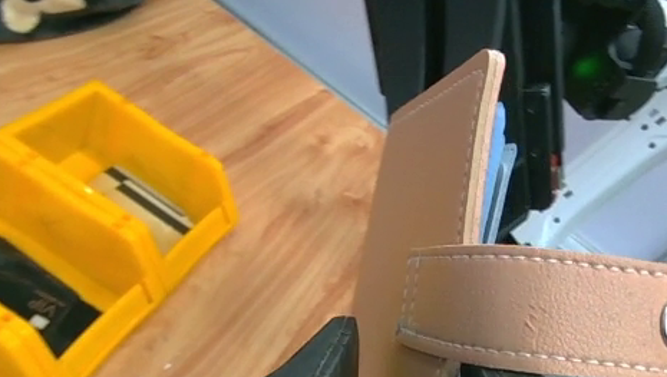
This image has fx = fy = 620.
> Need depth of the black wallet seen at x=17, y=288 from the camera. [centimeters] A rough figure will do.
roughly 51 cm
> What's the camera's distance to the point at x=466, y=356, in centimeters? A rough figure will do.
roughly 11 cm
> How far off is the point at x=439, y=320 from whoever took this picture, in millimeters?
roughly 112 mm
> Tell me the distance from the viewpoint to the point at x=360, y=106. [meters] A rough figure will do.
roughly 0.98 m
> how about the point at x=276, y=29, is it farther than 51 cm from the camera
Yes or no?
yes
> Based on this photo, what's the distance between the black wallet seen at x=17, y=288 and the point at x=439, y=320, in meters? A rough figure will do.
roughly 0.48 m
